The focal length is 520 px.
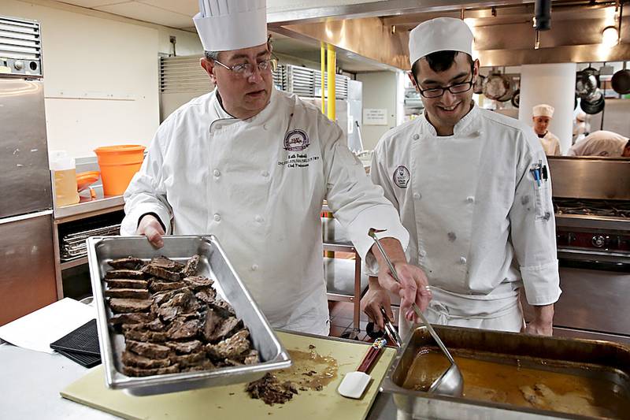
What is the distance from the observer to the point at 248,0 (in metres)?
1.78

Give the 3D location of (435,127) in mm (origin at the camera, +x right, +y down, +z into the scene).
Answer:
(500, -344, 2172)

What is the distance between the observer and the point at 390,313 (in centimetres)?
186

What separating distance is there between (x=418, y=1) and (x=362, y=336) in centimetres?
290

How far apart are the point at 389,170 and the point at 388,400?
119 centimetres

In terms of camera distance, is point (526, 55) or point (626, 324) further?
point (526, 55)

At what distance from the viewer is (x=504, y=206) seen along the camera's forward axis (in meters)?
2.02

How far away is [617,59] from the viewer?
3639 mm

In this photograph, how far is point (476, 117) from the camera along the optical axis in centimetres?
209

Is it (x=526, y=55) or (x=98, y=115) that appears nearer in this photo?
(x=526, y=55)

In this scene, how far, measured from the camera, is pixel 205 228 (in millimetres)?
1969

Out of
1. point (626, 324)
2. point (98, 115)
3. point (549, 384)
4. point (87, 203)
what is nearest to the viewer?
point (549, 384)

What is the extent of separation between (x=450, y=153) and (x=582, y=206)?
5.98ft

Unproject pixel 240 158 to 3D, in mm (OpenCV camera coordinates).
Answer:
(-272, -187, 1909)

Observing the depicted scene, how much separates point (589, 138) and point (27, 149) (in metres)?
5.77

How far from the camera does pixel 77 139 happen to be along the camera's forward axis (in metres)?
5.17

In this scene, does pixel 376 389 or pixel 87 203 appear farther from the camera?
pixel 87 203

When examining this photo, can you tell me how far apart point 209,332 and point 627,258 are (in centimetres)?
283

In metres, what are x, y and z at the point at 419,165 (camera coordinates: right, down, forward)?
(0.43, -0.18, 2.18)

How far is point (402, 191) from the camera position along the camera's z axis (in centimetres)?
224

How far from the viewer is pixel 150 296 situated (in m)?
1.42

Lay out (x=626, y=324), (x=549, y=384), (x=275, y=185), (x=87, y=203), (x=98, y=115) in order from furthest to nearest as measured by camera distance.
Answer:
(x=98, y=115) > (x=87, y=203) > (x=626, y=324) > (x=275, y=185) > (x=549, y=384)

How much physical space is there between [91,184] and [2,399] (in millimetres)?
3361
